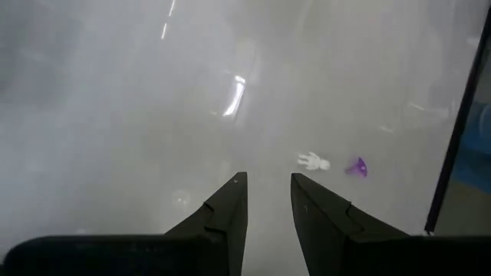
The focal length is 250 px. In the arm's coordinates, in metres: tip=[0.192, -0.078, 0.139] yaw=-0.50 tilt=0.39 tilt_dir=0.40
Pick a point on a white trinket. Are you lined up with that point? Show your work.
White trinket: pixel (314, 160)
Spot straight below the gripper: (222, 152)
Gap right in the picture ≈ 0.102 m
Gap up in the picture ≈ -0.011 m
Picture right, in the arm's axes = (cos(yaw), sin(yaw)) = (cos(-0.50), sin(-0.50)) = (0.878, -0.479)
Picture up, in the arm's axes = (-sin(yaw), cos(yaw)) = (0.479, 0.878)
Move = gap right * picture right + gap up * picture up = 0.102 * (0.878, -0.479) + (-0.011) * (0.479, 0.878) = (0.084, -0.059) m
Goal = tip + move = (0.192, -0.078) + (0.084, -0.059) = (0.276, -0.137) m
Length of the move = sqrt(0.084^2 + (-0.059)^2) = 0.103 m
Lined up (within 0.02 m)? 0.103 >= 0.02, so no
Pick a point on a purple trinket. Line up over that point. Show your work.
Purple trinket: pixel (355, 166)
Spot straight below the gripper: (222, 152)
Gap right in the picture ≈ 0.155 m
Gap up in the picture ≈ -0.019 m
Picture right, in the arm's axes = (cos(yaw), sin(yaw)) = (cos(-0.50), sin(-0.50)) = (0.878, -0.479)
Picture up, in the arm's axes = (-sin(yaw), cos(yaw)) = (0.479, 0.878)
Move = gap right * picture right + gap up * picture up = 0.155 * (0.878, -0.479) + (-0.019) * (0.479, 0.878) = (0.127, -0.091) m
Goal = tip + move = (0.192, -0.078) + (0.127, -0.091) = (0.319, -0.169) m
Length of the move = sqrt(0.127^2 + (-0.091)^2) = 0.156 m
Lined up before moving (within 0.02 m)? 0.156 >= 0.02, so no
